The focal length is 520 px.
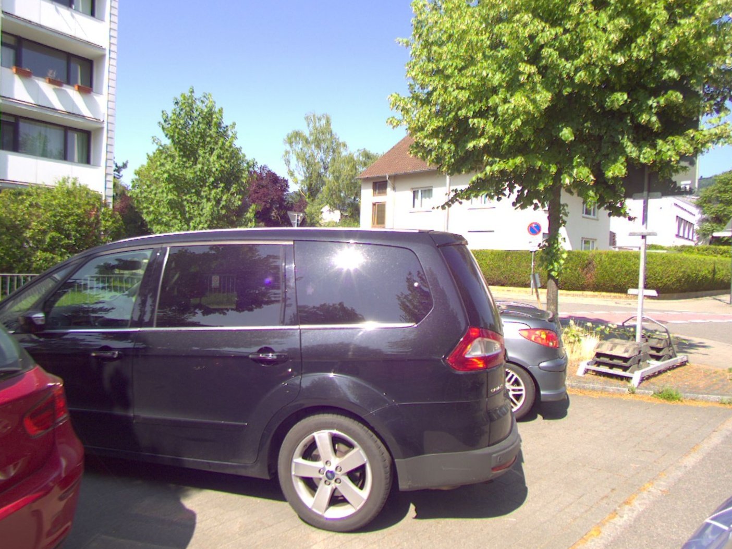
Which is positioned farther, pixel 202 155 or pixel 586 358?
pixel 202 155

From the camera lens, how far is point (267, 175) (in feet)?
153

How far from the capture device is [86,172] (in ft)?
59.7

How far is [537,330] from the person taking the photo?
5.24 meters

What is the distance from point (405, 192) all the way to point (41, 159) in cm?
2277

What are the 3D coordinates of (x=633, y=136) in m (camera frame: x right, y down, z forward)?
(3.51, -1.76, 7.30)

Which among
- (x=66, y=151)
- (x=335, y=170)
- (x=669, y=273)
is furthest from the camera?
(x=335, y=170)

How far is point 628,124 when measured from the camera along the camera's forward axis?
7.32m

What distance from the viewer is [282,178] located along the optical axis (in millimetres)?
47826

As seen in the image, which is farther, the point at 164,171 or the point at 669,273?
the point at 669,273

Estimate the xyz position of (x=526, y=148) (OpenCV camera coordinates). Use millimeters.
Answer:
(2425, -1864, 8256)

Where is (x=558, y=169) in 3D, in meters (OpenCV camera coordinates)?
(2.80, -1.50, 8.01)

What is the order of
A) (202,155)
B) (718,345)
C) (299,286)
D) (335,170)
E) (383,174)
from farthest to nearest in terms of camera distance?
1. (335,170)
2. (383,174)
3. (202,155)
4. (718,345)
5. (299,286)

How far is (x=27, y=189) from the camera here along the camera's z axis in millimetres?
13855

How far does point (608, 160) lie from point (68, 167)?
17.3 metres

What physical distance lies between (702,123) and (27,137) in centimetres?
1969

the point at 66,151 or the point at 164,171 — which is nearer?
the point at 164,171

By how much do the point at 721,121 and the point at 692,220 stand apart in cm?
5385

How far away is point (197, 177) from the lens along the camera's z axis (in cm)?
1570

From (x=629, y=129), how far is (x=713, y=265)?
22312 mm

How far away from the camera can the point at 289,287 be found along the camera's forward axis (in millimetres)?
3060

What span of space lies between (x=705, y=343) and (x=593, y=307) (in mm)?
6252

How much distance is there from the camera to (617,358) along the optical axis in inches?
275
